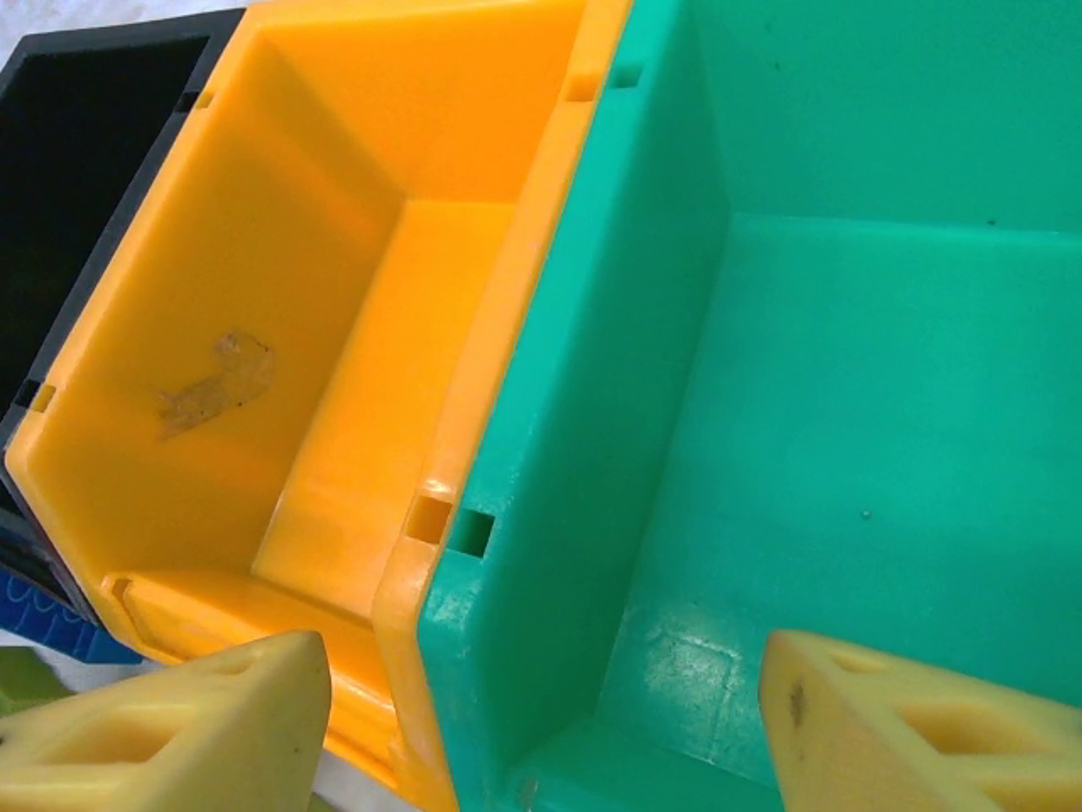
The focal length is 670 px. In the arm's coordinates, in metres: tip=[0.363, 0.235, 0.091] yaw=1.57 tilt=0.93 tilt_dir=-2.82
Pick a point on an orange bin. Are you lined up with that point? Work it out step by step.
Orange bin: at (242, 464)
Spot straight below the gripper: (666, 678)
Gap right in the image ≈ -0.121 m
Gap up in the image ≈ 0.063 m
Image right, in the arm's axes = (cos(yaw), sin(yaw)) = (cos(1.57), sin(1.57)) = (0.001, 1.000)
Image up, in the arm's axes = (-sin(yaw), cos(yaw)) = (-1.000, 0.001)
Move = gap right · image right + gap up · image up = -0.121 · (0.001, 1.000) + 0.063 · (-1.000, 0.001) = (-0.063, -0.121) m
New position = tip + move = (0.363, 0.235) + (-0.063, -0.121) = (0.300, 0.114) m
Length of the move = √((-0.063)² + (-0.121)²) = 0.136 m
Lined up (within 0.02 m)? 0.136 ≥ 0.02, so no
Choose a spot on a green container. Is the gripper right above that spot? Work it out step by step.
Green container: at (790, 405)
Spot straight below the gripper: (666, 678)
Gap right in the image ≈ 0.037 m
Gap up in the image ≈ 0.064 m
Image right, in the arm's axes = (cos(yaw), sin(yaw)) = (cos(1.57), sin(1.57)) = (0.001, 1.000)
Image up, in the arm's axes = (-sin(yaw), cos(yaw)) = (-1.000, 0.001)
Move = gap right · image right + gap up · image up = 0.037 · (0.001, 1.000) + 0.064 · (-1.000, 0.001) = (-0.064, 0.037) m
New position = tip + move = (0.363, 0.235) + (-0.064, 0.037) = (0.299, 0.272) m
Length of the move = √((-0.064)² + 0.037²) = 0.074 m
Lined up (within 0.02 m)? 0.074 ≥ 0.02, so no
